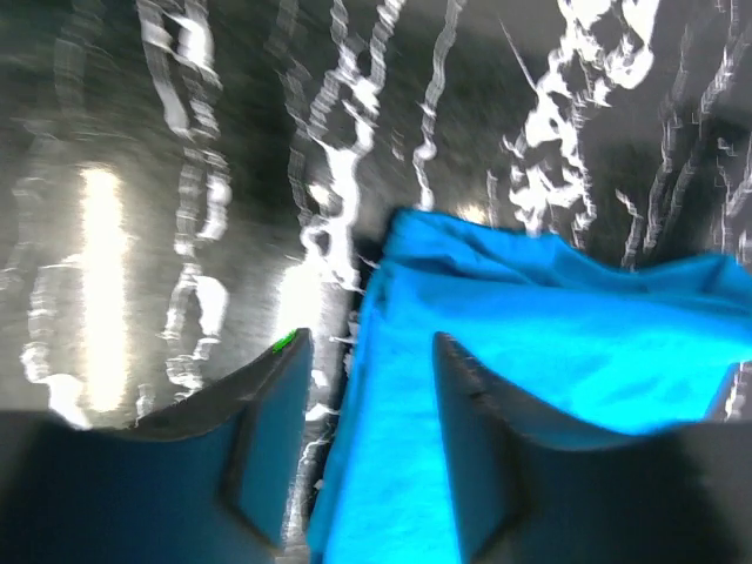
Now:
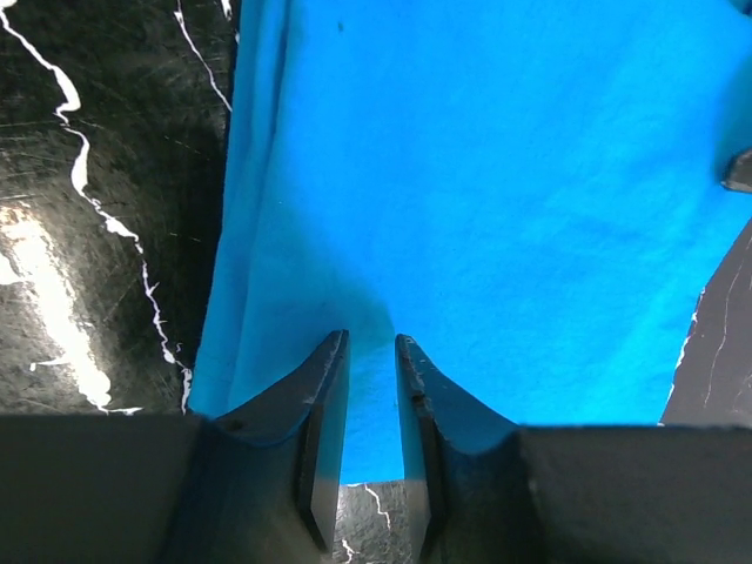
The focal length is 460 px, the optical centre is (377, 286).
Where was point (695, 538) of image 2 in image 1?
on the gripper
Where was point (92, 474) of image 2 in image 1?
on the gripper
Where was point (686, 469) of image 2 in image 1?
on the gripper
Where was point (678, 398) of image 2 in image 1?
hidden
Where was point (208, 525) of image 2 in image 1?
on the gripper
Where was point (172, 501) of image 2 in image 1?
on the gripper
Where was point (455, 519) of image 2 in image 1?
on the gripper
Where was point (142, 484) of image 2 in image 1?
on the gripper
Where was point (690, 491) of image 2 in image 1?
on the gripper
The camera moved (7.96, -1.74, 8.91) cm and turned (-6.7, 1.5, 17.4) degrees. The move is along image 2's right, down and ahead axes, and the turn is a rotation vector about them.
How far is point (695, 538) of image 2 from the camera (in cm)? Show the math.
Same point in image 1: it moves with the camera, so can't triangulate
Depth: about 2.9 cm
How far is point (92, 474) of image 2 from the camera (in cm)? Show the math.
Same point in image 1: it moves with the camera, so can't triangulate
Depth: about 3.1 cm
